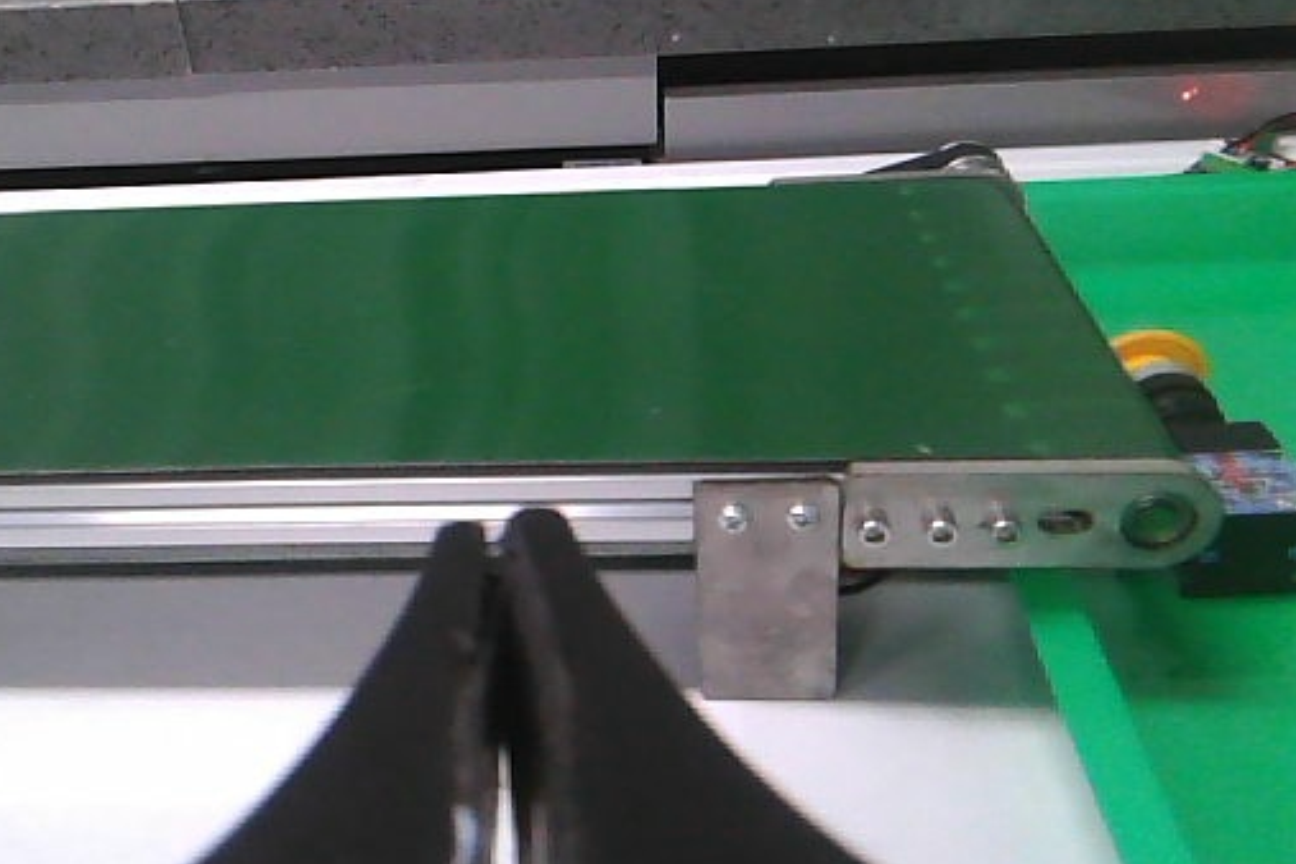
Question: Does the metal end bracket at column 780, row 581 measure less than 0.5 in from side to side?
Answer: No

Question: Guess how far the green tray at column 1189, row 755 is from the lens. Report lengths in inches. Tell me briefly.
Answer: It's about 10.6 in away.

